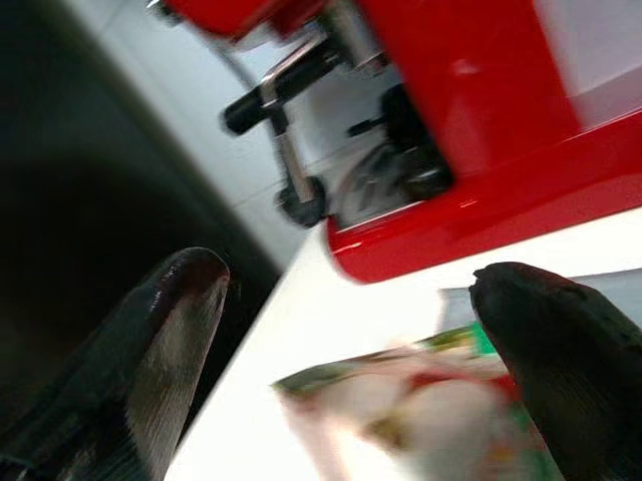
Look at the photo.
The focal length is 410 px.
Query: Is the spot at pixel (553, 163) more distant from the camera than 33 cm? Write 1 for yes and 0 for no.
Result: 0
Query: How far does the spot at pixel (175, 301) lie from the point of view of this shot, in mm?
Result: Looks like 73 mm.
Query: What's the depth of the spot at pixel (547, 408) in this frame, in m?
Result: 0.078 m.
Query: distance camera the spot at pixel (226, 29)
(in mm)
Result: About 225 mm from the camera.
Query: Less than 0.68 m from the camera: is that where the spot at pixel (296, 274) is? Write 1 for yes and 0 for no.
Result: 1
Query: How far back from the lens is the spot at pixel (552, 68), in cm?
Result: It's about 19.2 cm away.
